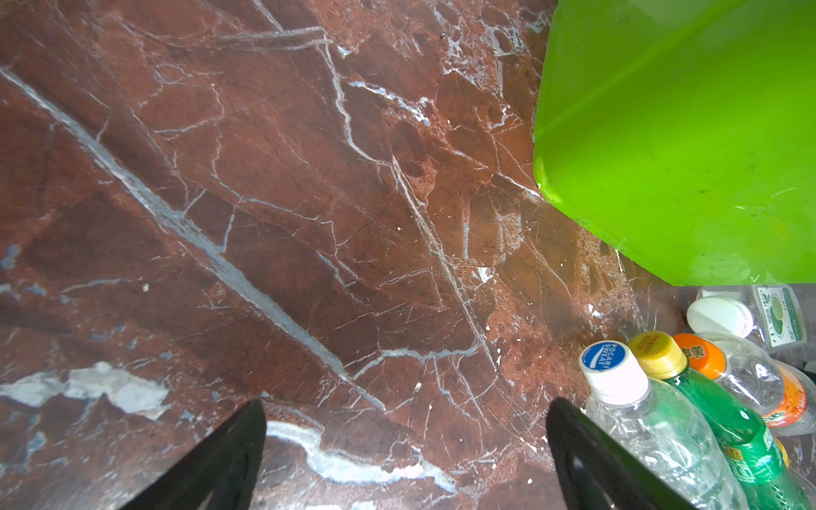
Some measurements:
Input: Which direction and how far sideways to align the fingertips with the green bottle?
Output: Best guess: 217 millimeters right.
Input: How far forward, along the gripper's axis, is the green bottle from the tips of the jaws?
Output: Roughly 50 millimeters ahead of the tips.
